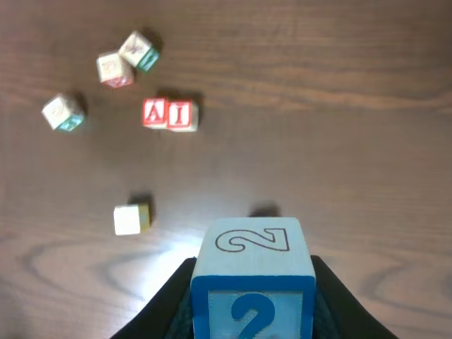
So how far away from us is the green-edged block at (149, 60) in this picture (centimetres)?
About 38.1 cm

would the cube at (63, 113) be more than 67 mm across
Nope

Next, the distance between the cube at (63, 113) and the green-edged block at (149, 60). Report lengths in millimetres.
About 124 mm

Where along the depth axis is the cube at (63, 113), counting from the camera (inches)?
About 14.8 in

